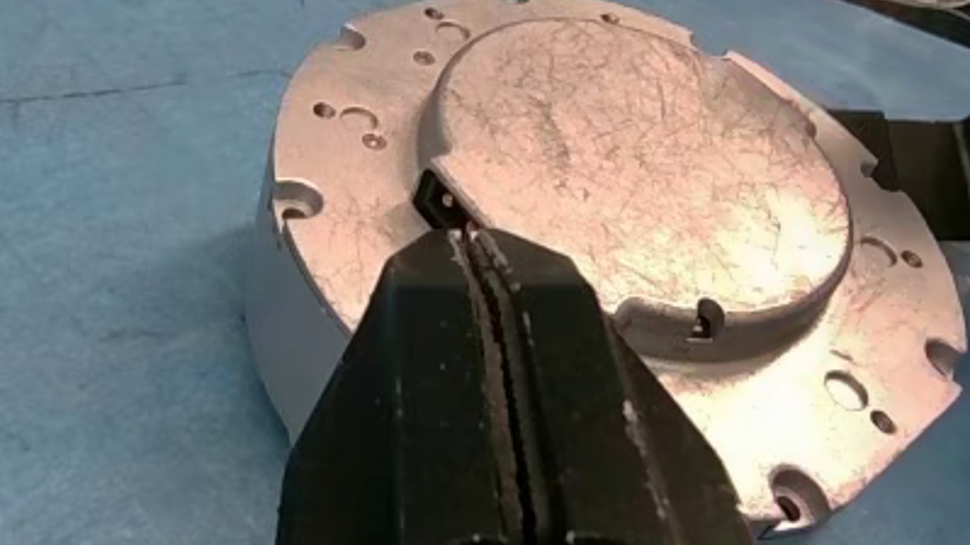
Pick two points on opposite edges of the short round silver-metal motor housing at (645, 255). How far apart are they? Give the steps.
Physical span ≈ 9.7 cm
Edge pixels: (267, 181), (961, 318)
Span in the image = √((961 - 267)² + (318 - 181)²) = 707 px
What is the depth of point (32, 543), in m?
0.109
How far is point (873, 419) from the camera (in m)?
0.119
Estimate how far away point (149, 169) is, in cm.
16.3
